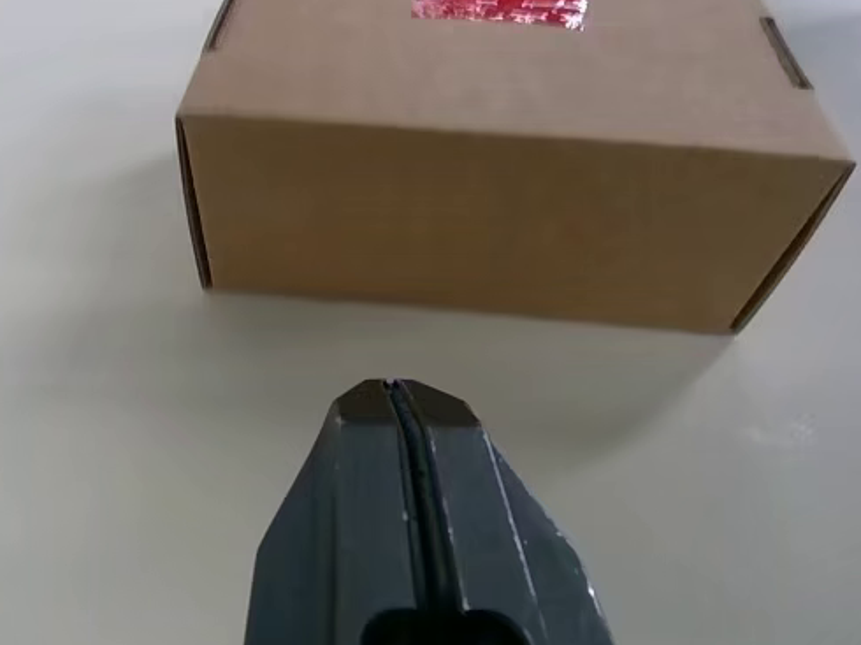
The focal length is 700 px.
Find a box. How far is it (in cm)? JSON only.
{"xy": [508, 136], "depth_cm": 16.1}
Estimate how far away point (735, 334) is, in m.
0.20
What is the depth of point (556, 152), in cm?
16.2
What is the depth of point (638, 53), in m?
0.18
